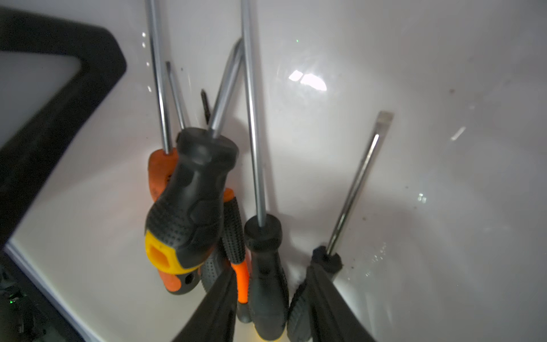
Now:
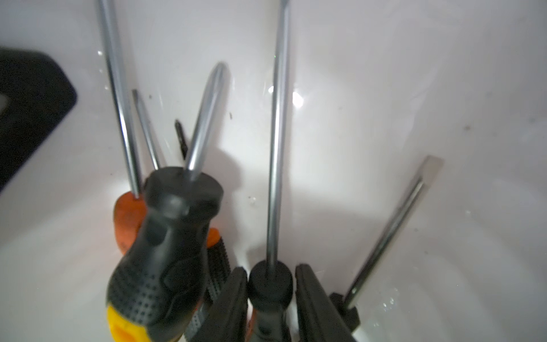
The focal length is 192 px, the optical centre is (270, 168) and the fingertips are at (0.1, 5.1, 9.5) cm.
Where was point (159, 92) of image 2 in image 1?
[187, 66]
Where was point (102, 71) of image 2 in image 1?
[145, 46]
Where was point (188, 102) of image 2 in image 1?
[211, 74]
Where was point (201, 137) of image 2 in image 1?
[223, 101]
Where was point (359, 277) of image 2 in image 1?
[338, 225]
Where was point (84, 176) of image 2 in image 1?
[127, 139]
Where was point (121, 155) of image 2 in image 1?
[156, 117]
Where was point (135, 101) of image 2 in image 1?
[168, 72]
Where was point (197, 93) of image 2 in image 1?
[220, 65]
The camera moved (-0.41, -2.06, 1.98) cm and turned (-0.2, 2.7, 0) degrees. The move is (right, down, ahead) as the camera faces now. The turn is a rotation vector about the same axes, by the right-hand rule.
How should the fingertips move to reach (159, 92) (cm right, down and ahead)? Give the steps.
In image 1: (187, 66)
Lens distortion: small, but non-square pixels can throw off triangulation
Depth: about 8.5 cm
Right of the camera: about -4.9 cm
Down from the camera: about -3.1 cm
Offset = (right, down, depth) - fingertips = (-4.9, -3.1, 8.5) - (0.1, 5.1, 9.5) = (-5.0, -8.2, -1.0) cm
Would closing now pinch that exact spot? no
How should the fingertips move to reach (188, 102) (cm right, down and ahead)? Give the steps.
In image 1: (211, 74)
Lens distortion: small, but non-square pixels can throw off triangulation
Depth: about 8.3 cm
Right of the camera: about -3.6 cm
Down from the camera: about -2.7 cm
Offset = (right, down, depth) - fingertips = (-3.6, -2.7, 8.3) - (0.1, 5.1, 9.5) = (-3.7, -7.8, -1.2) cm
Would closing now pinch that exact spot? no
